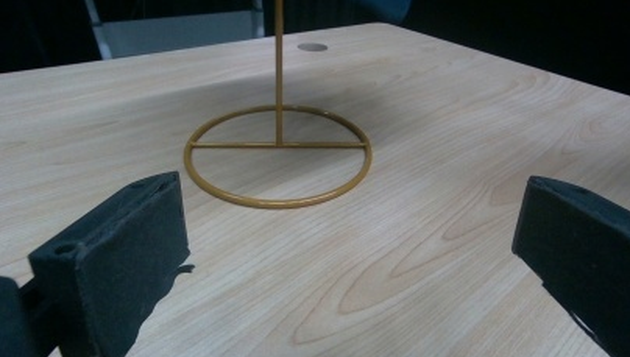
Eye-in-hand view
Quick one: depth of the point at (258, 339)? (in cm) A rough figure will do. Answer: 16 cm
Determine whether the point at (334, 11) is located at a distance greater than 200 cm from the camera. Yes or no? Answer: yes
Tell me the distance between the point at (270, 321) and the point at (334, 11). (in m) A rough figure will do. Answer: 2.70 m
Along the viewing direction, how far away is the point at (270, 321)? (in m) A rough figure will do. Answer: 0.17 m
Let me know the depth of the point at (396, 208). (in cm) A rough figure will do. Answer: 24 cm
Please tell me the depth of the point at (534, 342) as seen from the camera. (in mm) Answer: 166 mm
